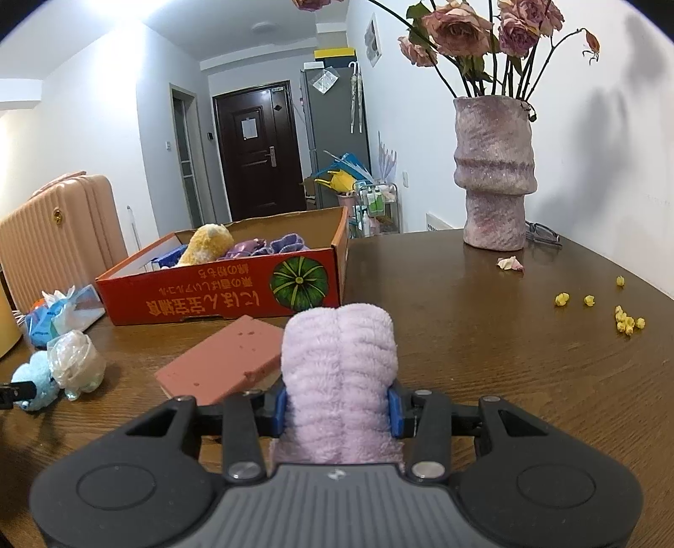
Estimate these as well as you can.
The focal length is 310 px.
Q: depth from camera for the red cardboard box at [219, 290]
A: Approx. 31.8 centimeters
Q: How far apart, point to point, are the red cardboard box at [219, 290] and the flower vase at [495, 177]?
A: Approx. 39.2 centimeters
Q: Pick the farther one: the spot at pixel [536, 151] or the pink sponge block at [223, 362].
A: The spot at pixel [536, 151]
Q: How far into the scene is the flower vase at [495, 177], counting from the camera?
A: Approx. 37.9 centimeters
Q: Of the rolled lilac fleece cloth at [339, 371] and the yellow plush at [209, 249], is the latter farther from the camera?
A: Yes
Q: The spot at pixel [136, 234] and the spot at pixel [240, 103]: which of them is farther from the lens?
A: The spot at pixel [240, 103]
